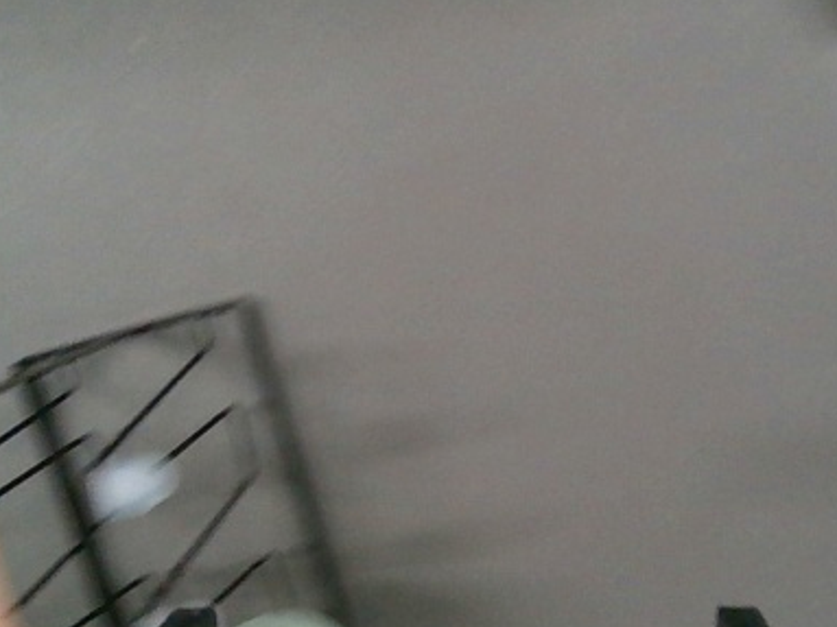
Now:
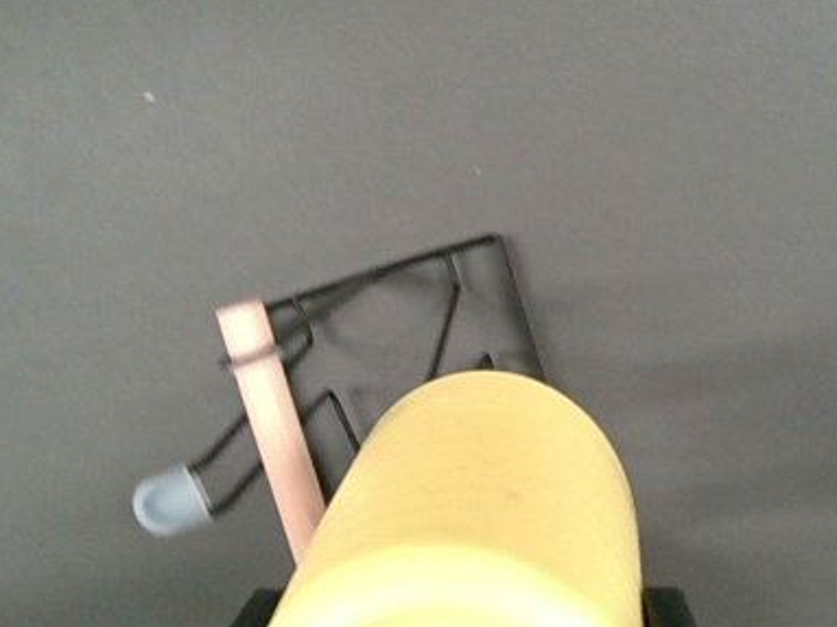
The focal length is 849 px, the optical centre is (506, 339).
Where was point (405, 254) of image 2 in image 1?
[162, 313]
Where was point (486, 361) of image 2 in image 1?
[224, 414]
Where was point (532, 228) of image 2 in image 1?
[276, 296]
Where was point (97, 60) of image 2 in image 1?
out of view
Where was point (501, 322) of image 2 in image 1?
[249, 378]
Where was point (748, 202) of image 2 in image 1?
[469, 283]
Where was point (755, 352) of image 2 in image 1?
[476, 416]
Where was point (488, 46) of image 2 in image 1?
[238, 134]
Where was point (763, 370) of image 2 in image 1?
[484, 432]
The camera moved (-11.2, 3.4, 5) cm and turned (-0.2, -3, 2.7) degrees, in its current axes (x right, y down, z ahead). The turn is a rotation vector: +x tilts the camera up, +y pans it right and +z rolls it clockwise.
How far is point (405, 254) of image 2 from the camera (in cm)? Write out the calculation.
Same point in image 1: (162, 313)
Lens distortion: small
With the camera's turn undone = (162, 313) rotated by (0.2, 3, -2.7) degrees = (212, 325)
Shift in x = 212 - 405 = -193 px
Pixels from centre = 212 - 506 = -294 px
Depth = (focal length × move right - pixels from centre × move ahead) / shift = (849 × (-11.2) - (-294) × 5) / (-193) = (-9508.8 - (-1470)) / (-193) = -8038.8 / (-193) = 41.7 cm
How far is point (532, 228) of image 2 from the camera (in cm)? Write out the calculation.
Same point in image 1: (276, 296)
Lens distortion: small
With the camera's turn undone = (276, 296) rotated by (0.2, 3, -2.7) degrees = (321, 303)
Shift in x = 321 - 532 = -211 px
Pixels from centre = 321 - 506 = -185 px
Depth = (focal length × move right - pixels from centre × move ahead) / shift = (849 × (-11.2) - (-185) × 5) / (-211) = (-9508.8 - (-925)) / (-211) = -8583.8 / (-211) = 40.7 cm
